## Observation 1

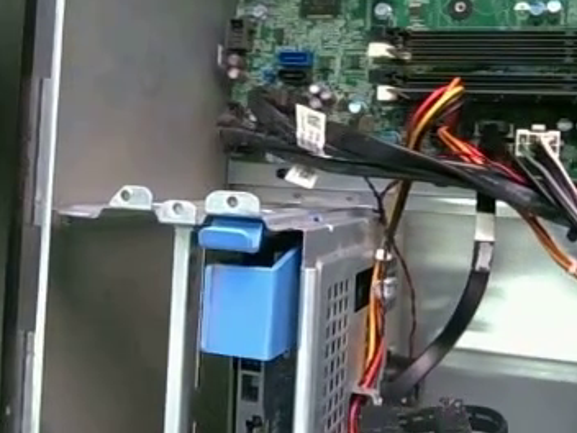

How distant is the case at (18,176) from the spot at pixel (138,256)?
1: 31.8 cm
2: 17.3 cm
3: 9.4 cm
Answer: 3: 9.4 cm
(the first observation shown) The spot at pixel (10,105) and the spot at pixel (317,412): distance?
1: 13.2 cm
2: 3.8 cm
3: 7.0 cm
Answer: 1: 13.2 cm
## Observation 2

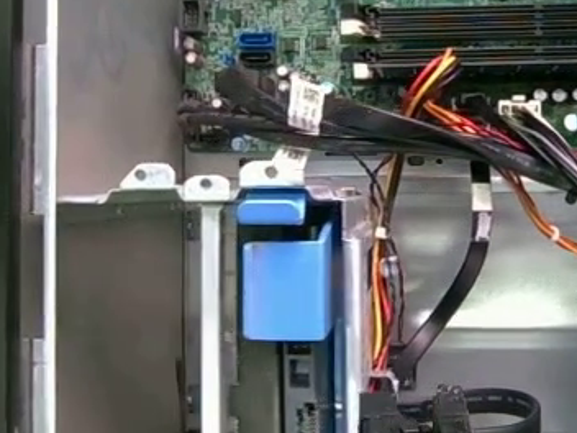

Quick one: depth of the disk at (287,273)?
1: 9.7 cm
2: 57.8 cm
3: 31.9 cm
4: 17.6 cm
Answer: 4: 17.6 cm
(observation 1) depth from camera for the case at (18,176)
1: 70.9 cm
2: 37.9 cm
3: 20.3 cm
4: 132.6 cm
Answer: 3: 20.3 cm
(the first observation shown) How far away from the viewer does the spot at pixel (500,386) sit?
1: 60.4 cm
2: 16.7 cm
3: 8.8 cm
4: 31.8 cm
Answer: 4: 31.8 cm
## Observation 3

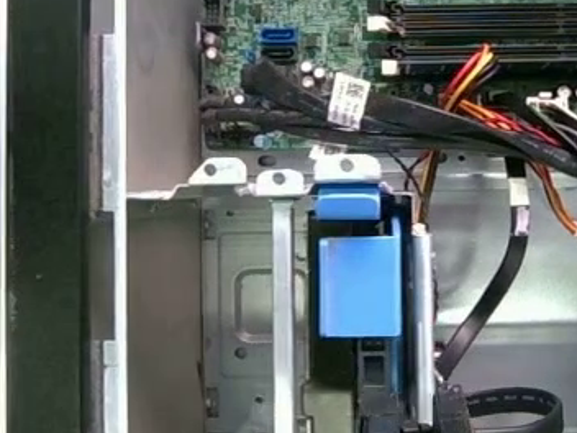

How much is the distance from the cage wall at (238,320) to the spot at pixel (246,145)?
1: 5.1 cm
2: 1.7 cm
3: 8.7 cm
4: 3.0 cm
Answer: 3: 8.7 cm
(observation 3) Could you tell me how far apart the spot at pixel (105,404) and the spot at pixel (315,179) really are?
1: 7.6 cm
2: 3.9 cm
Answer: 1: 7.6 cm
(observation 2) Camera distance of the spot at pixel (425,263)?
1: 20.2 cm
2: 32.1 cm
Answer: 2: 32.1 cm
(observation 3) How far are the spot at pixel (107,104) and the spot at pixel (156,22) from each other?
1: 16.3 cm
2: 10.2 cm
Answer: 2: 10.2 cm
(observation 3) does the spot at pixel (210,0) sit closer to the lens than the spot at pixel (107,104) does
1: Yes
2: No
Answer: 2: No
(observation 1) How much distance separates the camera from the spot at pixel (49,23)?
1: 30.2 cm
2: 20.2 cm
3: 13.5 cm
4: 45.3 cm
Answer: 2: 20.2 cm
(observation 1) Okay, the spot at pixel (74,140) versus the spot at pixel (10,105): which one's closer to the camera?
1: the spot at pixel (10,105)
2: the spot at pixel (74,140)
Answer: 1: the spot at pixel (10,105)
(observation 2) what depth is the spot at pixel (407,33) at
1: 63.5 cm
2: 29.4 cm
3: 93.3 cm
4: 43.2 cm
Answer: 2: 29.4 cm
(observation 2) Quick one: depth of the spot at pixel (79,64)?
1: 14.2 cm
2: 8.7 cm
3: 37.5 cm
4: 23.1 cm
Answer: 4: 23.1 cm
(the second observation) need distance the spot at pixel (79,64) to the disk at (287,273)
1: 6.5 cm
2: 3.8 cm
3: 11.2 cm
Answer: 3: 11.2 cm
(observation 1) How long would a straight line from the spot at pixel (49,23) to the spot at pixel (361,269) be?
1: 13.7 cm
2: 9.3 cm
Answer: 1: 13.7 cm
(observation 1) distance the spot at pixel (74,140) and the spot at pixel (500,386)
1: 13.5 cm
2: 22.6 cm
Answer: 2: 22.6 cm
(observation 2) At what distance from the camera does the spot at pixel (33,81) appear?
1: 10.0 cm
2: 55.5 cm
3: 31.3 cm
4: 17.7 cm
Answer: 4: 17.7 cm
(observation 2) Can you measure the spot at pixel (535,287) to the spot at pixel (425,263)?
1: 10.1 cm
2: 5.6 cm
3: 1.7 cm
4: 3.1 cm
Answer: 2: 5.6 cm
